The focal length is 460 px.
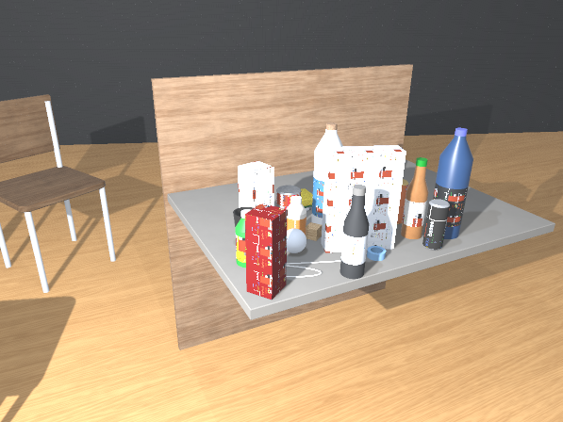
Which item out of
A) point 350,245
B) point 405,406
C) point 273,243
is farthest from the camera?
point 405,406

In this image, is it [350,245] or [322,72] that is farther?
[322,72]

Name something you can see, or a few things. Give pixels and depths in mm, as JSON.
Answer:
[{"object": "block", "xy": [313, 231], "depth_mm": 1305}, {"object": "ball", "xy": [295, 240], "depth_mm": 1210}, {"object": "can", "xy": [436, 224], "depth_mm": 1239}]

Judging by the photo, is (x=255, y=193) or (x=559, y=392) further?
(x=559, y=392)

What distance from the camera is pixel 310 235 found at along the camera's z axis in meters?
1.31

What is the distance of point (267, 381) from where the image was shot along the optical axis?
175.0 cm

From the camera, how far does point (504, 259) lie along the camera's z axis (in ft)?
8.57

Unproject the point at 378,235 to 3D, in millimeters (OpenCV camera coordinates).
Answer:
(262, 65, 1252)

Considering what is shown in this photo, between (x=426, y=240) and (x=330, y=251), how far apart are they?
26.8 centimetres

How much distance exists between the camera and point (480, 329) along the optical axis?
6.724 ft

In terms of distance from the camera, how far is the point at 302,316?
2.11 meters

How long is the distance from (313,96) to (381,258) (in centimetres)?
77.2

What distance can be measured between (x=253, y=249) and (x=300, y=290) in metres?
0.16

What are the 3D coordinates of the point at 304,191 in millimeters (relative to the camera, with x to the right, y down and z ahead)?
(77, -66, 1574)

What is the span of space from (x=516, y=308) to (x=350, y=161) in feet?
4.98

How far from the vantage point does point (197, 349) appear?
6.252 feet

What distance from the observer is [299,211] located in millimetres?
1256

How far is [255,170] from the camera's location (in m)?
1.26
